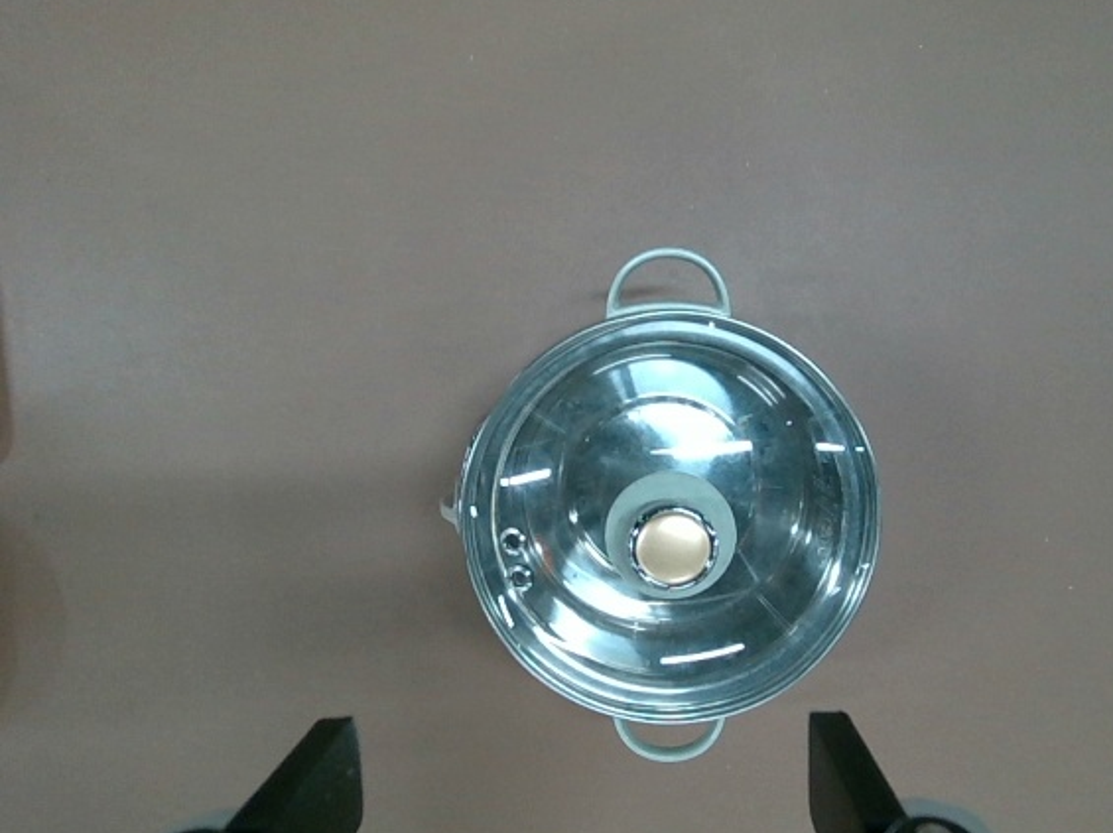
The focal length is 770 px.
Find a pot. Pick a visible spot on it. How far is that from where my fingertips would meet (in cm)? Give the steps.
Where the fingertips would meet: pixel (585, 727), depth ~ 16.4 cm
Pot: pixel (662, 507), depth ~ 39.2 cm
Ahead = object depth - fingertip depth = 39.2 - 16.4 = 22.8 cm
Right of the fingertips ~ 2.5 cm
Down from the fingertips ~ -3.0 cm
Straight-line distance = sqrt(ahead**2 + right**2 + down**2) = sqrt(22.8**2 + 2.5**2 + (-3.0)**2) = 23.1 cm
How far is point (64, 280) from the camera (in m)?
0.55
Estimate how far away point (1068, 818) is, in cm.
60.3
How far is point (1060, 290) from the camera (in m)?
0.55
